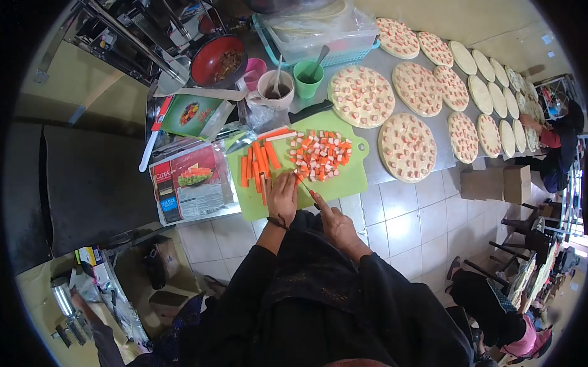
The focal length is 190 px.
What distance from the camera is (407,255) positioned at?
124.7cm

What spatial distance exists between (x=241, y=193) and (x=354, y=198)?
2.961ft

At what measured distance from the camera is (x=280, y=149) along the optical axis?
50.4cm

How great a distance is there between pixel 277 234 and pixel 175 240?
48.77 inches

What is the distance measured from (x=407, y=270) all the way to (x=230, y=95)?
161.9 centimetres

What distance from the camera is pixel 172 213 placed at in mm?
482

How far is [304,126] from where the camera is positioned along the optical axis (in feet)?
1.634

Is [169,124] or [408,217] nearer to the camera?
[169,124]

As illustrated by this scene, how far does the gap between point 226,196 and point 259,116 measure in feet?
0.783

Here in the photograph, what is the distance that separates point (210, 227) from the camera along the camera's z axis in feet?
4.166

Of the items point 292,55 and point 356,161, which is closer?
point 292,55

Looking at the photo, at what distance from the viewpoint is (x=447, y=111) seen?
529 mm

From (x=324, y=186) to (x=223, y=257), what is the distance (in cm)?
110.5

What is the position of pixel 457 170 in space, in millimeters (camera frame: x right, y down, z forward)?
(1380, -128, 1215)

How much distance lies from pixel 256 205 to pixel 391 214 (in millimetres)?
1087

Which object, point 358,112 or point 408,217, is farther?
point 408,217

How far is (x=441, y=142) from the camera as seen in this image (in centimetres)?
50.3

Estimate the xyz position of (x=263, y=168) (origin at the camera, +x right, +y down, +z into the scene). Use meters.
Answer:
(-0.078, -0.040, 0.493)

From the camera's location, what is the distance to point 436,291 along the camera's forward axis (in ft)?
4.082

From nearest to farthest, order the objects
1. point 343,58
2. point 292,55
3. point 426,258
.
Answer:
point 292,55 → point 343,58 → point 426,258

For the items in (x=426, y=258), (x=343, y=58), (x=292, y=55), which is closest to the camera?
(x=292, y=55)

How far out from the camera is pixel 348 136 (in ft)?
1.653

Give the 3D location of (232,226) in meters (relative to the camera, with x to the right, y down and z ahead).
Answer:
(-0.427, 0.297, 1.272)
